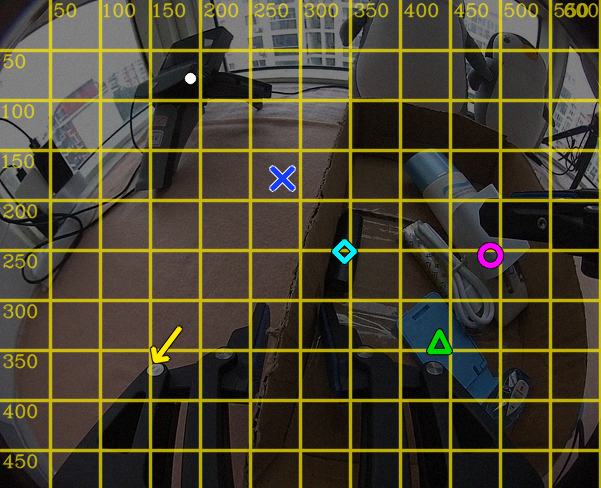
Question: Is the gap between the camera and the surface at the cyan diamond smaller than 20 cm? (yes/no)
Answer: yes

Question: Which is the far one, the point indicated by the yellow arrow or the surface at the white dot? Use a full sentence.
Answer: Ranking the point indicated by the yellow arrow and the surface at the white dot by depth, the farther comes out as the surface at the white dot.

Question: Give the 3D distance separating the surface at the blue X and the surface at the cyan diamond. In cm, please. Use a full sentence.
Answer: Between the surface at the blue X and the surface at the cyan diamond, the distance is 10.0 cm.

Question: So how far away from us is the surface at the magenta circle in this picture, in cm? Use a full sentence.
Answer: The surface at the magenta circle lies at roughly 9.3 cm from the camera.

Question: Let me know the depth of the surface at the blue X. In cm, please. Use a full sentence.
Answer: In camera coordinates, the surface at the blue X has a depth of 20.0 cm.

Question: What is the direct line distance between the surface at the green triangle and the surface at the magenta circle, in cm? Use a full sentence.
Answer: The distance from the surface at the green triangle to the surface at the magenta circle is 5.6 cm.

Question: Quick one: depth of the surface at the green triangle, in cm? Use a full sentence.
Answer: The camera sees the surface at the green triangle at a depth of 10.4 cm.

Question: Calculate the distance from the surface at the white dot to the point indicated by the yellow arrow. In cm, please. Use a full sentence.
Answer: The surface at the white dot and the point indicated by the yellow arrow sit about 24.4 cm from each other.

